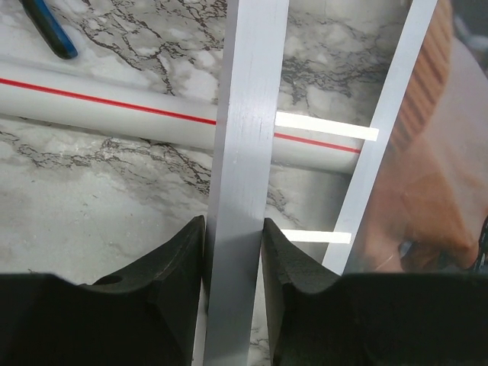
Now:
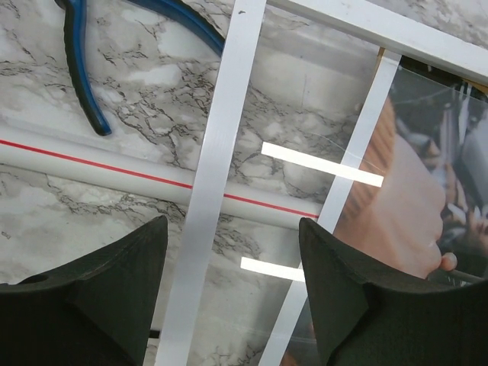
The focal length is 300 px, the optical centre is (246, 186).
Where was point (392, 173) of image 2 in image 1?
[448, 89]
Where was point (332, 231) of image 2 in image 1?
[375, 170]
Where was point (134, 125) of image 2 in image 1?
[108, 44]
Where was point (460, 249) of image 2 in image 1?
out of view
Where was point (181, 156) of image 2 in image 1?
[175, 85]
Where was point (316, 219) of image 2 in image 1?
[358, 155]
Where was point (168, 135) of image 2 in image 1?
[156, 57]
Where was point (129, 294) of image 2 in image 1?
on the gripper
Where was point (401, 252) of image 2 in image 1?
[458, 189]
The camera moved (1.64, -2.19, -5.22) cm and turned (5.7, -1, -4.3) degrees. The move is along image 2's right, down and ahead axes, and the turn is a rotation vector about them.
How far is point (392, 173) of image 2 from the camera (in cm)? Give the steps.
Same point in image 1: (448, 89)
Lens distortion: small
Without the rotation = (448, 89) rotated by (-5.7, 1, 4.3) degrees = (456, 135)
Disparity in x = 456 - 392 = 64 px
Pixels from centre = 456 - 246 = 210 px
Depth = (focal length · move right - pixels from centre · move ahead) / disparity = (300 · 1.64 - 210 · (-5.22)) / 64 = (492 - (-1096.2)) / 64 = 1588.2 / 64 = 24.8 cm
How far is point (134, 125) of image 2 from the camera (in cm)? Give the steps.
Same point in image 1: (108, 44)
Lens distortion: small
Without the rotation = (108, 44) rotated by (-5.7, 1, 4.3) degrees = (129, 71)
Disparity in y = 71 - 125 = -54 px
Pixels from centre = 71 - 186 = -115 px
Depth = (focal length · move down - pixels from centre · move ahead) / disparity = (300 · (-2.19) - (-115) · (-5.22)) / (-54) = (-657 - 600.3) / (-54) = -1257.3 / (-54) = 23.3 cm
